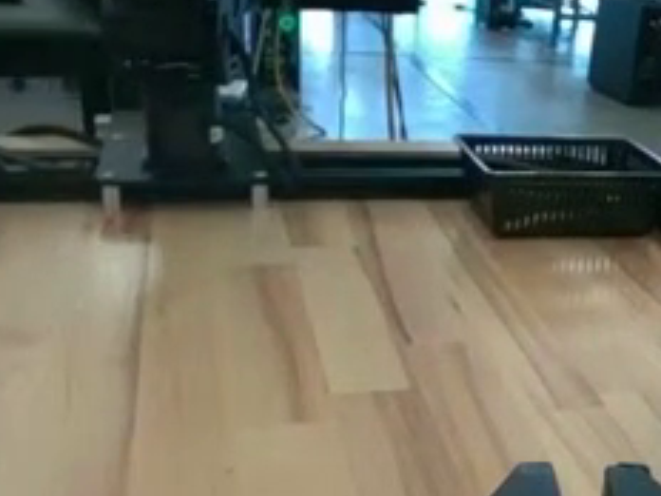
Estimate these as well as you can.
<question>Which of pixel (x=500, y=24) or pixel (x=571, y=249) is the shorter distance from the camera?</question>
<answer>pixel (x=571, y=249)</answer>
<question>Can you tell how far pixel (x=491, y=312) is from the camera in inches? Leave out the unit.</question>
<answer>22.3</answer>
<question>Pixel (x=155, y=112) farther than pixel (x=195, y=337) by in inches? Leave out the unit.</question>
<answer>7.7</answer>
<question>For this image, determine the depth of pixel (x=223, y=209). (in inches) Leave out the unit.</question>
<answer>28.8</answer>
